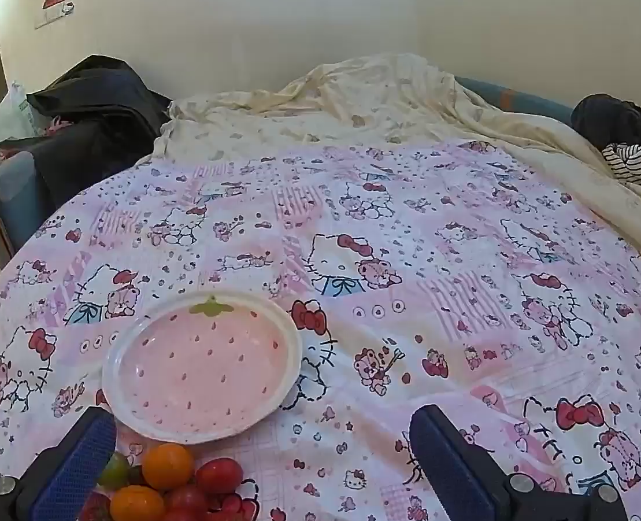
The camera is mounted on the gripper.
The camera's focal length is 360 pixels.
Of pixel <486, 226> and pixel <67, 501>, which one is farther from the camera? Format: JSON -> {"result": "pixel <486, 226>"}
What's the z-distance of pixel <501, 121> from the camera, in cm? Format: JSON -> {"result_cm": 94.0}
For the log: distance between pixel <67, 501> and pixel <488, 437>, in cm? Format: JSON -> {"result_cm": 27.8}
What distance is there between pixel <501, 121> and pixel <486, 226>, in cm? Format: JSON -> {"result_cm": 62.6}
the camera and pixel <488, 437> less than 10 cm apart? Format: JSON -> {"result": false}
